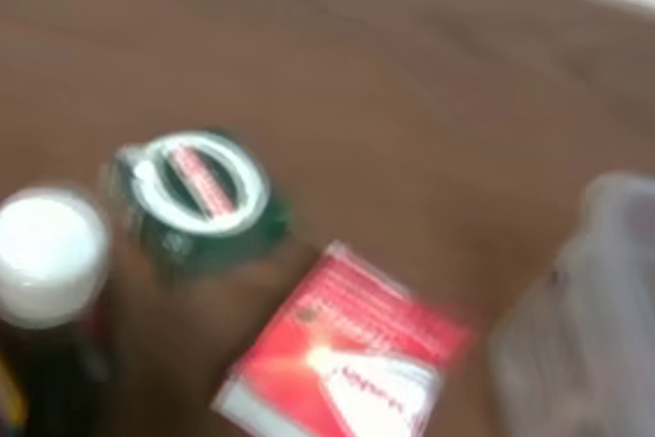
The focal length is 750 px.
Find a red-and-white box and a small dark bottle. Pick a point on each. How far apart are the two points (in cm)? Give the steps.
Red-and-white box: at (345, 366), depth ≈ 28.1 cm
Small dark bottle: at (42, 327), depth ≈ 19.3 cm
Offset across the image ≈ 9.5 cm
Depth offset = 28.1 - 19.3 = 8.8 cm
Distance = √(offset across the image² + depth offset²) = √(9.5² + 8.8²) = 12.9 cm
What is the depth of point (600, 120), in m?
0.47
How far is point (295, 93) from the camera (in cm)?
41.9
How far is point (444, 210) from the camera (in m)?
0.39
